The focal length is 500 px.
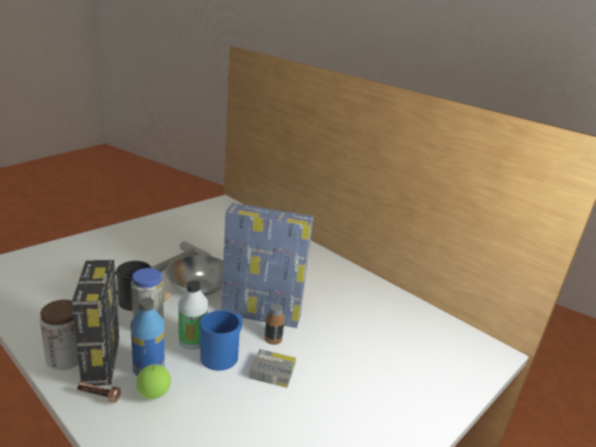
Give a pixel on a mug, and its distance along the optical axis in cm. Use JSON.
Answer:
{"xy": [220, 345], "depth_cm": 108.2}

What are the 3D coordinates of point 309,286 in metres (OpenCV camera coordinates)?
(0.034, 0.183, 1.459)

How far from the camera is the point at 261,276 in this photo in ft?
4.03

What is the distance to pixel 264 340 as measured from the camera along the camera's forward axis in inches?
48.00

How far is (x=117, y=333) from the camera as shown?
3.748ft

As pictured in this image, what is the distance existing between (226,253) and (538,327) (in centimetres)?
78.6

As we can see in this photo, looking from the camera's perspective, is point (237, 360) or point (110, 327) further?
point (237, 360)

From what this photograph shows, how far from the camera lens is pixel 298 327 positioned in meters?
1.28

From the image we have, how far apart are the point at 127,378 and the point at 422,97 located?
97.4 cm

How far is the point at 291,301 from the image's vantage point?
1.24m

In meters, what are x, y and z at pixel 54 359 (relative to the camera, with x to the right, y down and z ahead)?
(-0.509, 0.285, 1.047)

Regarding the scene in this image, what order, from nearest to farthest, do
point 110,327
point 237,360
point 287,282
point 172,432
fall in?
point 172,432 → point 110,327 → point 237,360 → point 287,282

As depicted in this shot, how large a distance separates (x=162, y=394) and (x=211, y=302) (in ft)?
1.19

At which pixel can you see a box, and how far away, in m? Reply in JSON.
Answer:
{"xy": [272, 368], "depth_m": 1.099}

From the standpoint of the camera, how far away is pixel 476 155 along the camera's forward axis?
1.23m

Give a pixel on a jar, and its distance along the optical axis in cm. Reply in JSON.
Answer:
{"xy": [59, 334], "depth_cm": 102.0}

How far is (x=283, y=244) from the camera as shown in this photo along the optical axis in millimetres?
1180

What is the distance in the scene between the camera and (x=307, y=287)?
4.769ft

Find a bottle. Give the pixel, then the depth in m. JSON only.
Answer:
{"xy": [147, 337], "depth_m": 1.024}

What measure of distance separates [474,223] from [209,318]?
700 mm

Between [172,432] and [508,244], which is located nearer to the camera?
[172,432]
